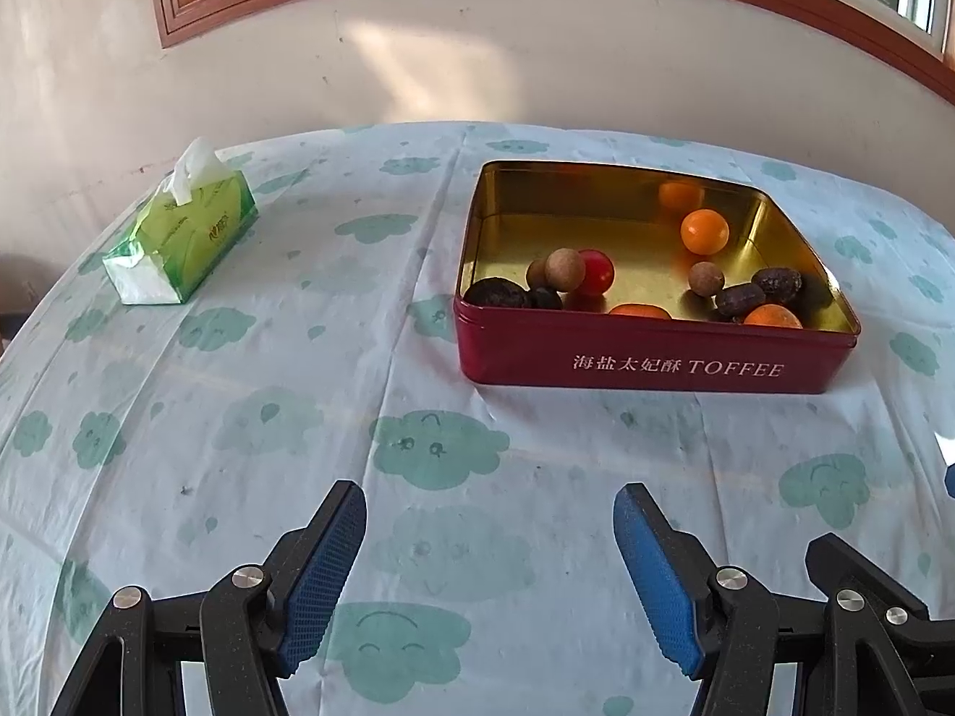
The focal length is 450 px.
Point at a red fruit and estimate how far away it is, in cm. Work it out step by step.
Location: (600, 270)
Endpoints: (595, 296), (597, 250)
Span in the image = √((597 - 595)² + (296 - 250)²) = 46 px
True span ≈ 2.9 cm
Distance = focal length · true span / span in the image = 450 · 2.9 / 46 = 28.4 cm
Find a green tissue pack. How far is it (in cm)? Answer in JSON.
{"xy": [202, 208], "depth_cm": 30.0}
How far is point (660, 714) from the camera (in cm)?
12.5
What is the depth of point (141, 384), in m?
0.24
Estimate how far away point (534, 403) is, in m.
0.23
